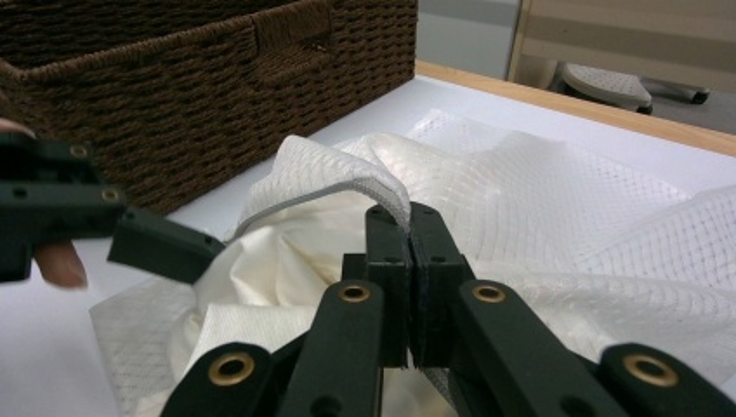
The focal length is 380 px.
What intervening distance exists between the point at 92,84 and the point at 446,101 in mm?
322

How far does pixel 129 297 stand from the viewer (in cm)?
23.1

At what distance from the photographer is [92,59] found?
0.718 ft

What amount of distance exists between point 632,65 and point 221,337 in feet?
4.717

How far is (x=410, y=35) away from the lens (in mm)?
430

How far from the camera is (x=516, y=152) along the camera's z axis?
0.329m

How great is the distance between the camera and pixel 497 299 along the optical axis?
69 millimetres

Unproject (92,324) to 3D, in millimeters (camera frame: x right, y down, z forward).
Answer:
(-159, 67, 217)

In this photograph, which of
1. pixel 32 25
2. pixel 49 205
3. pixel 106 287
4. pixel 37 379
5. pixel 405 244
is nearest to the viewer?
pixel 405 244

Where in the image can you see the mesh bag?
(556, 174)

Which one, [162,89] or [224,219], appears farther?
[224,219]

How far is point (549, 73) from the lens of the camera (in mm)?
1622

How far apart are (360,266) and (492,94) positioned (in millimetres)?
395

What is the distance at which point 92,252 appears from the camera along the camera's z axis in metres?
0.263

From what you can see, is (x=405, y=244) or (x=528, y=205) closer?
(x=405, y=244)

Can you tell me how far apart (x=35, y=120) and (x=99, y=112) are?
0.034 m

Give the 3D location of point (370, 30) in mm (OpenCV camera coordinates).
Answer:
(3, -179, 379)

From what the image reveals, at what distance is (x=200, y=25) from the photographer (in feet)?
1.659
